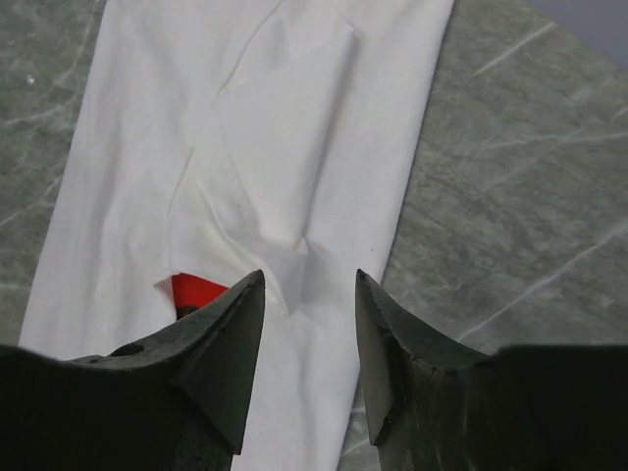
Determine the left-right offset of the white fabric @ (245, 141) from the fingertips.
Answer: 5.3 centimetres left
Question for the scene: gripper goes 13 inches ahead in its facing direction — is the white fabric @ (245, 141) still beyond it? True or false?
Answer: false
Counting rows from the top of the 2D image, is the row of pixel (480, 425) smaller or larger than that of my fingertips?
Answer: larger
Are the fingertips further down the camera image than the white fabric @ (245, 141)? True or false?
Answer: true
